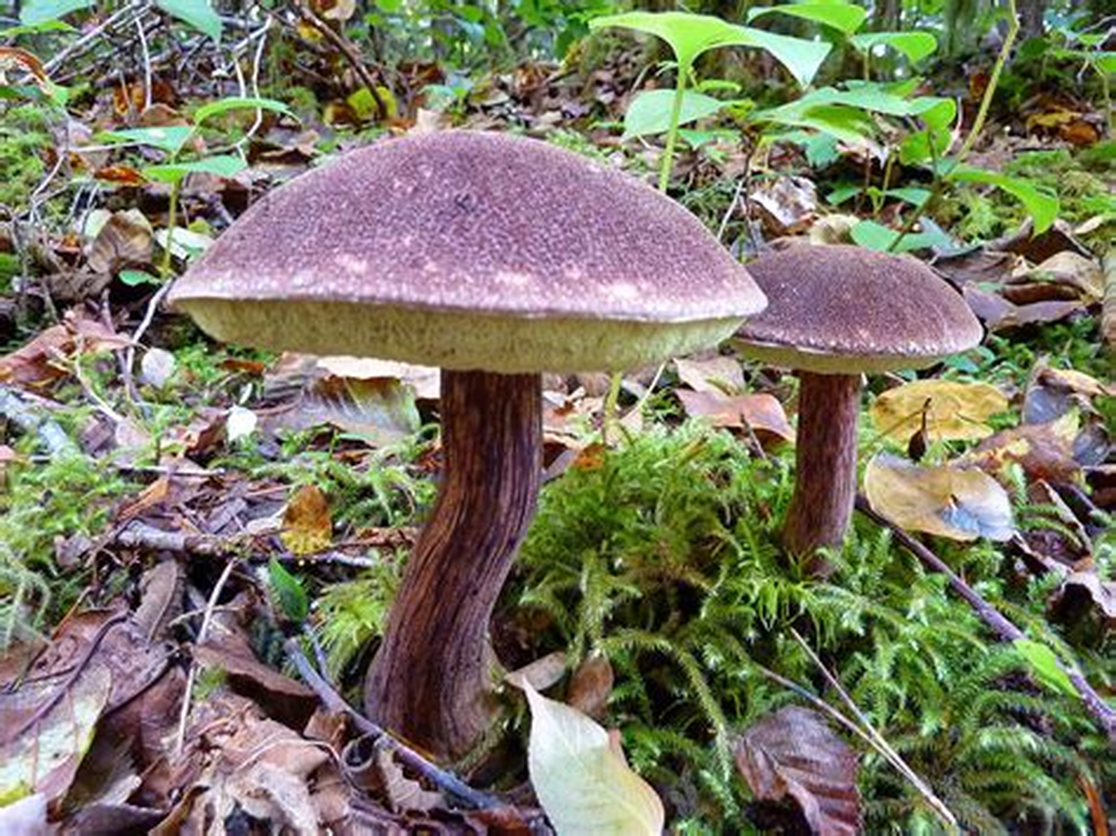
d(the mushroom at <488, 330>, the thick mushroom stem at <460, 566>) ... 6.7 cm
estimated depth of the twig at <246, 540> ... 27.7 cm
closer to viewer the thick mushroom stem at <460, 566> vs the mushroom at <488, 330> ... the mushroom
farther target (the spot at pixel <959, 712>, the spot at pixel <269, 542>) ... the spot at pixel <269, 542>
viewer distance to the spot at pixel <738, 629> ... 25.3 cm
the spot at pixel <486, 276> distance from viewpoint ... 16.5 cm
